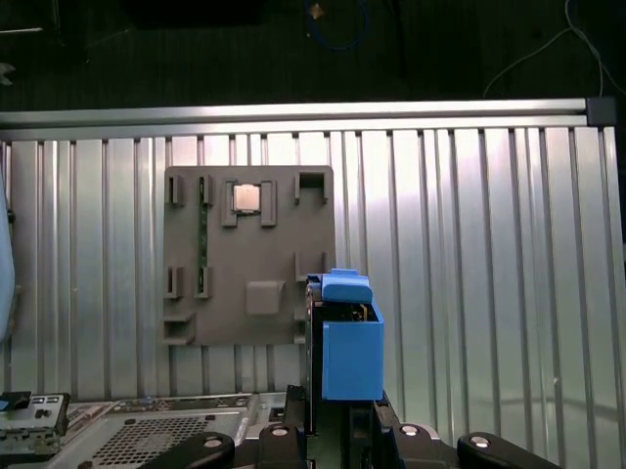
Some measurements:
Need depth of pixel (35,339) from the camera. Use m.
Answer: 0.460 m.
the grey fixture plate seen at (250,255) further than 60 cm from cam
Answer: No.
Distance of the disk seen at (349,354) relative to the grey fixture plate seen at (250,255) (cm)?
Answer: 35.4 cm.
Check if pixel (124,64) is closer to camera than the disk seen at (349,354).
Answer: No.
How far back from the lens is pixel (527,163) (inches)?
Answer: 19.4 in.
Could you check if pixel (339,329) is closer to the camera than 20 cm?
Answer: Yes.
